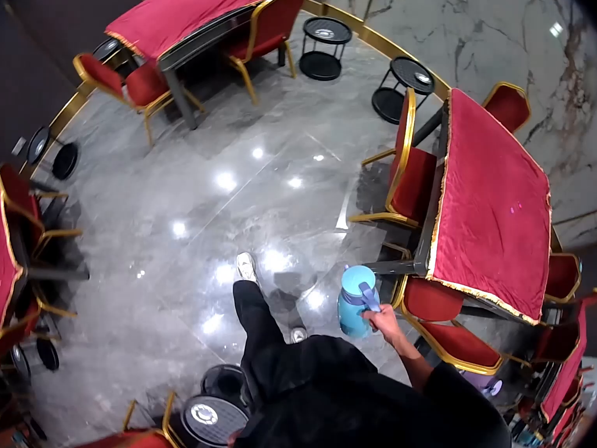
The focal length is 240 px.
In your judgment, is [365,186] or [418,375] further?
[365,186]

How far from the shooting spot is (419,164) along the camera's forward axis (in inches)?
43.34

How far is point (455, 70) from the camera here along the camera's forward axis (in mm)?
1256

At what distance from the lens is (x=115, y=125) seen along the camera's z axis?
1.33 m

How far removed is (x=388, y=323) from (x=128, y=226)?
60.24 inches

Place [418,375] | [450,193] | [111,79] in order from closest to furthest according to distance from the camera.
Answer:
[418,375], [450,193], [111,79]

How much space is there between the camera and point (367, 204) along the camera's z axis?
59.70 inches

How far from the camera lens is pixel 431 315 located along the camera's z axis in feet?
3.52

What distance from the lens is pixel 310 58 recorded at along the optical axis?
5.248 ft

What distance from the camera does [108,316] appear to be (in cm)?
110.9

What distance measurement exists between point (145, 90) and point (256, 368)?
1503 millimetres

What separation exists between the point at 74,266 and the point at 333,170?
2060mm

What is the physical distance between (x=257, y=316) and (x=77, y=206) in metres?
1.57

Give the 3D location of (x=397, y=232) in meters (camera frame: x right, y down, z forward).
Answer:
(0.646, 0.054, 1.477)

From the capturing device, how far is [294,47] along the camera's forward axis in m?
1.70

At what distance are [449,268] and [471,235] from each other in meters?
0.18

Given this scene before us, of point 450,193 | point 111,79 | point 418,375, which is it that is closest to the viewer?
point 418,375

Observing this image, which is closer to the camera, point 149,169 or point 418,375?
point 418,375

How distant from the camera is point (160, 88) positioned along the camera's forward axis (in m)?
1.07

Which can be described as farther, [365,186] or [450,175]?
[365,186]

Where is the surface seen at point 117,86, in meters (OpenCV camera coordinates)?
(-0.998, -0.777, 0.896)

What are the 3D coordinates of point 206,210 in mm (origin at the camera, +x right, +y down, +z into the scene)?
(-562, -83, 1408)

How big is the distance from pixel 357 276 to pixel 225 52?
1.84m
